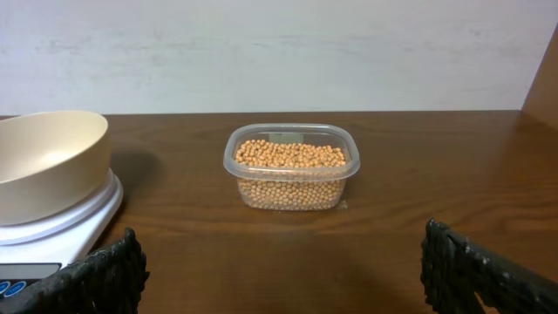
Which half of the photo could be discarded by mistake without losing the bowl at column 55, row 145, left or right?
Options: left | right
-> right
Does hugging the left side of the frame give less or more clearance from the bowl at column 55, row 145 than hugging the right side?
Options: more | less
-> less
